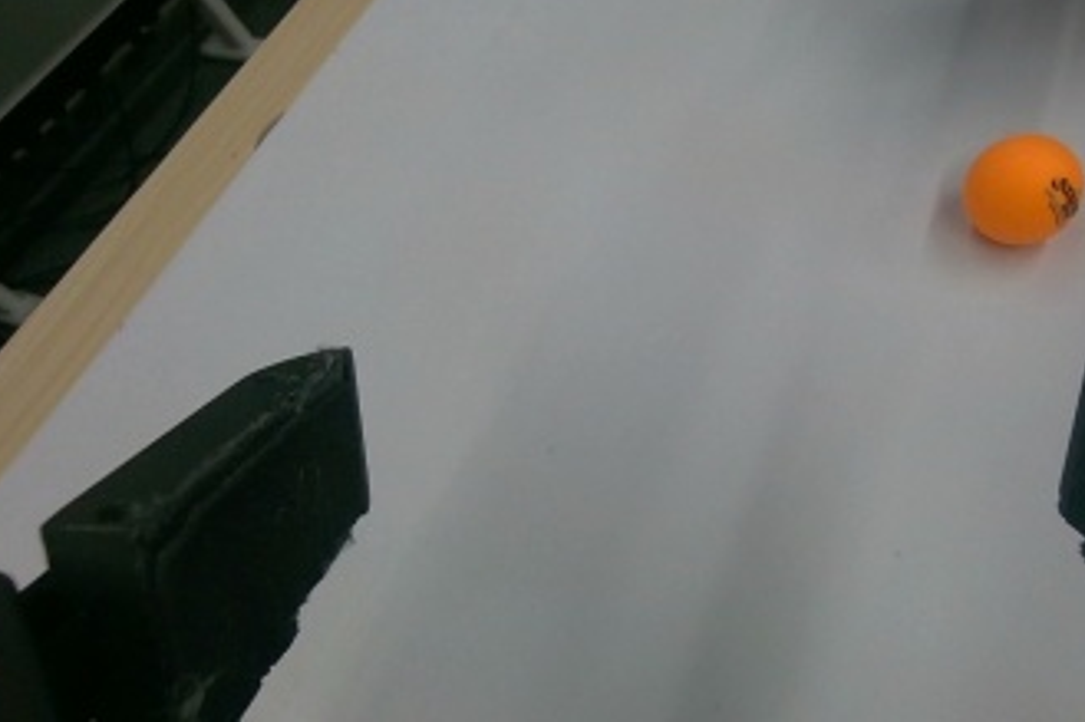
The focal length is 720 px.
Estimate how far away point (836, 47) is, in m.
0.350
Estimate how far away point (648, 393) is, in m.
0.278
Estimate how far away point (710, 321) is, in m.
0.288
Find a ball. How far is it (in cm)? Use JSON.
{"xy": [1027, 189], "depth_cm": 24.9}
